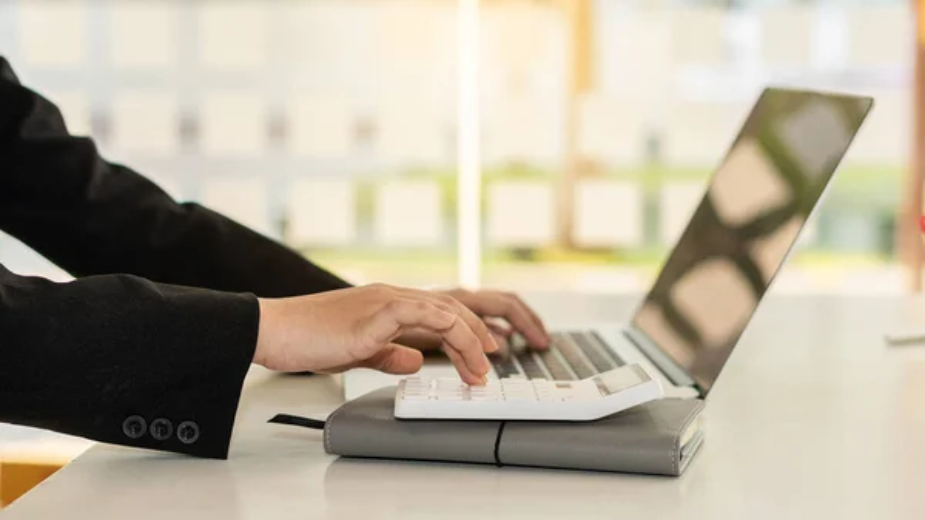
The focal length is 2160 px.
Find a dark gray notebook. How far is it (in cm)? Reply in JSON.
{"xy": [524, 440], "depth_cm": 114.1}
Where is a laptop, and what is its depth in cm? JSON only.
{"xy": [705, 255], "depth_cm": 148.3}
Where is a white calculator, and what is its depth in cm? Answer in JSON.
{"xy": [528, 398], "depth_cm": 115.5}
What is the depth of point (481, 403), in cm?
115.5
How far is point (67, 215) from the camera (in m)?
1.503
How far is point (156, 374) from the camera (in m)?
1.157
